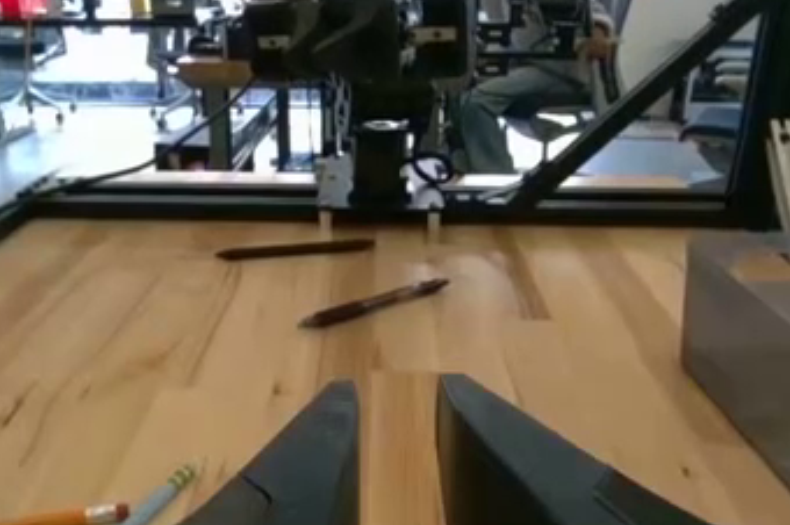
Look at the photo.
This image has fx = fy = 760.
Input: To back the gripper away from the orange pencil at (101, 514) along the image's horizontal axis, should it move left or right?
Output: right
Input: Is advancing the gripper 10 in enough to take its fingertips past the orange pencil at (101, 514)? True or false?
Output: true
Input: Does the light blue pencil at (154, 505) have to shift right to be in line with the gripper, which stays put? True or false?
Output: true
